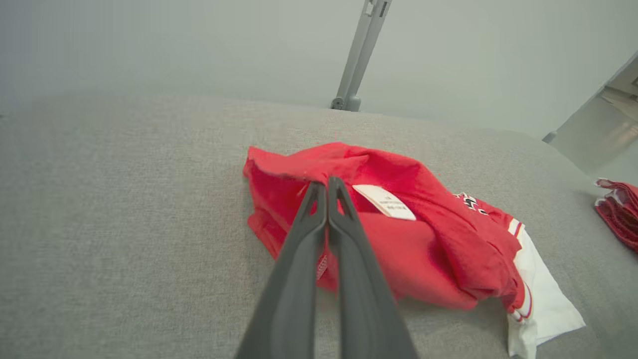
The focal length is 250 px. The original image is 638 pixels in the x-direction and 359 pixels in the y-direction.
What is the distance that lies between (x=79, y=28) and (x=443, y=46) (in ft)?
2.91

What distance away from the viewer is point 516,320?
0.681ft

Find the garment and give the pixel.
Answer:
(423, 250)

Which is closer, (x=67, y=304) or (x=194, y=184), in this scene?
(x=67, y=304)

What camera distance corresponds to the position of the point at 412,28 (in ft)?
2.07

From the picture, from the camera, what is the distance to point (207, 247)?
0.697ft

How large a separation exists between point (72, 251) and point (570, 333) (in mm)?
484

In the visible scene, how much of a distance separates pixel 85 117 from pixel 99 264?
0.695ft

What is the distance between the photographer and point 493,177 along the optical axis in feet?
1.28

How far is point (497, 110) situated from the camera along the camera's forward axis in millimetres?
879

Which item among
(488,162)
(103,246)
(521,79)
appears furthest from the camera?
(521,79)

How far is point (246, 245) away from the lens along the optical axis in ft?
0.72

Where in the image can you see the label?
(384, 200)

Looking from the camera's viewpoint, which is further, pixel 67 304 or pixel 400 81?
pixel 400 81

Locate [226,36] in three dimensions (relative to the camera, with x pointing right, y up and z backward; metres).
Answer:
(-0.215, 0.316, -0.562)

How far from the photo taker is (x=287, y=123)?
0.36 metres

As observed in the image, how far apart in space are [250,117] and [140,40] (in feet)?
1.36

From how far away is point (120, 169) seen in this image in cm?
24.6

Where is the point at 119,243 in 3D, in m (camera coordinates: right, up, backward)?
(-0.166, -0.060, -0.198)
